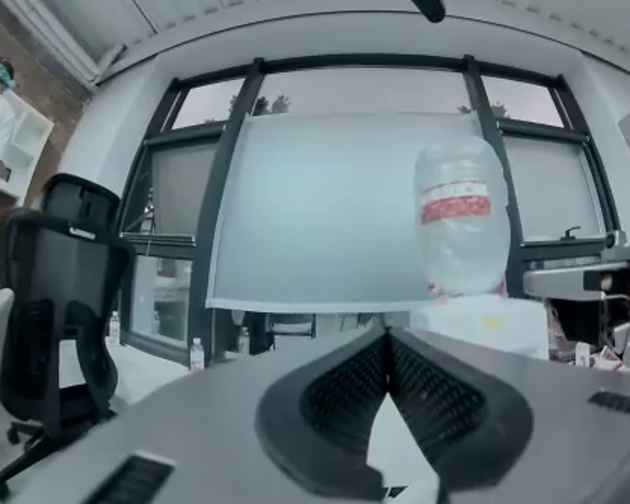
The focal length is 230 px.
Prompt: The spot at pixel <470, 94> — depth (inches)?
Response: Close to 43.0 inches.

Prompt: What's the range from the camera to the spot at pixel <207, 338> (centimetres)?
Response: Estimated at 130.1 centimetres.

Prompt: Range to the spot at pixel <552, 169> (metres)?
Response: Roughly 0.877 metres from the viewpoint.

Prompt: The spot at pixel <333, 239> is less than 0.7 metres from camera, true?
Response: no

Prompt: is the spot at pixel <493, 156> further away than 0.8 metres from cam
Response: no

